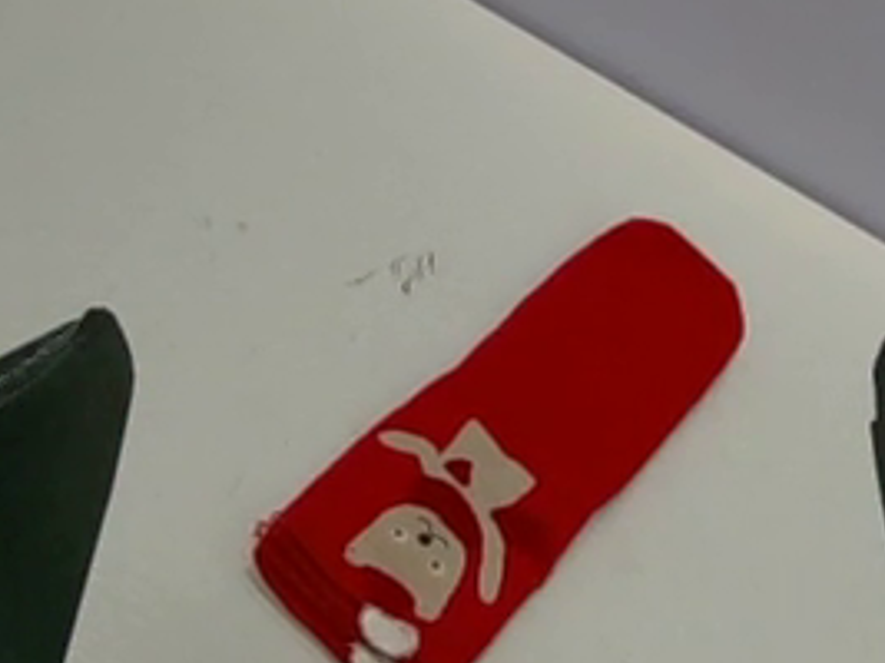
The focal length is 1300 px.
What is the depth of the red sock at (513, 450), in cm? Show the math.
Physical span ≈ 7.7 cm
Endpoints: (442, 379), (585, 522)
Apparent span = sqrt((585 - 442)^2 + (522 - 379)^2) = 202 px
Depth = focal length * physical span / apparent span = 1300 * 7.7 / 202 = 49.6 cm
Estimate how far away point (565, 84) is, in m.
0.65
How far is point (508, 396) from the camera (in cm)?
51.2
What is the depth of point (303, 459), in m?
0.47
